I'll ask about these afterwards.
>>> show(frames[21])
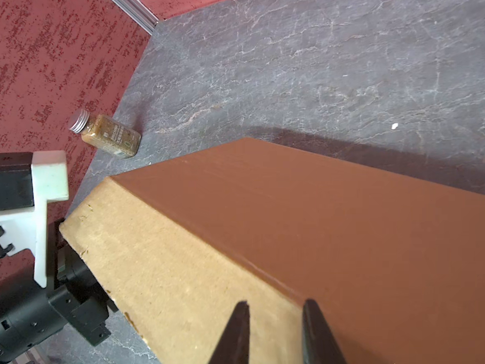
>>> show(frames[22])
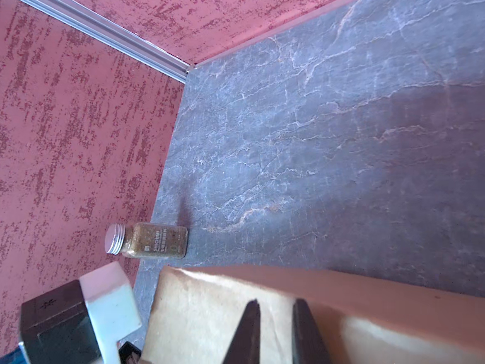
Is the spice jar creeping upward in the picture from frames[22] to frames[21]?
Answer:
yes
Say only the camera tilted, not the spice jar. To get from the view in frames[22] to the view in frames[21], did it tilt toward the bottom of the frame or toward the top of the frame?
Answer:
toward the bottom of the frame
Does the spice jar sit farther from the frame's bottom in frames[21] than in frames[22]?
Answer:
yes
